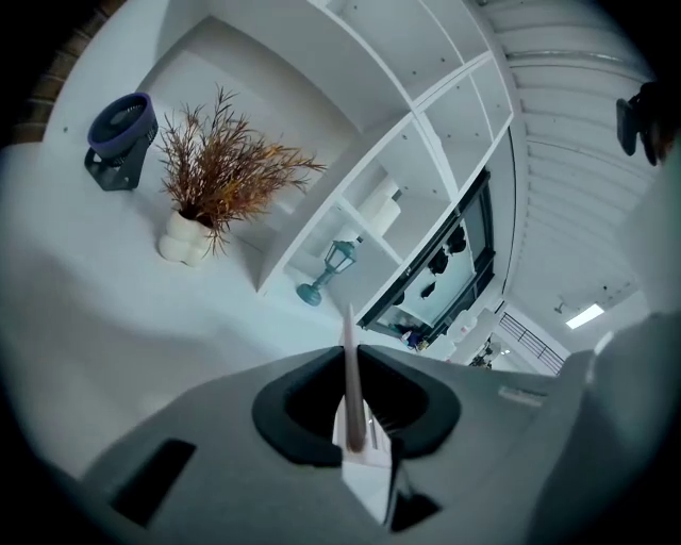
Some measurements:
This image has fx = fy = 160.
distance from camera to the surface at (331, 155) (mm): 471
viewer distance to the surface at (475, 199) (mm): 1298
true distance the surface at (474, 350) to the surface at (376, 230) (mm): 3490
